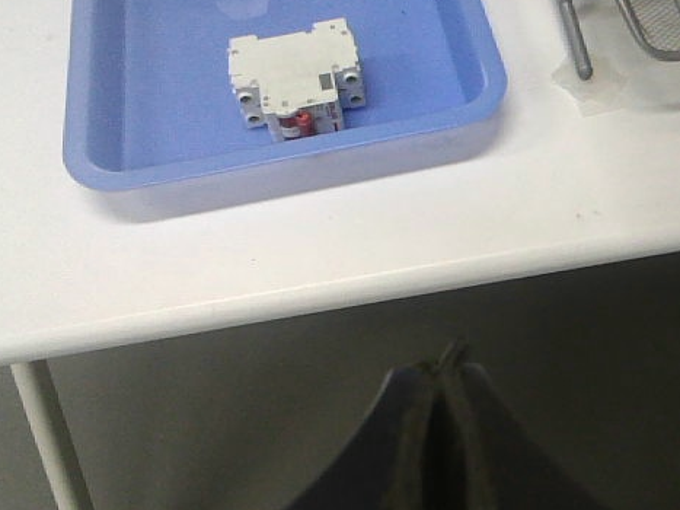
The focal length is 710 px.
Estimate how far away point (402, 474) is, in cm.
8.4
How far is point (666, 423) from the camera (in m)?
1.086
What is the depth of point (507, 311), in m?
1.180
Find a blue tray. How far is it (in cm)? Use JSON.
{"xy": [150, 110], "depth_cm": 45.9}
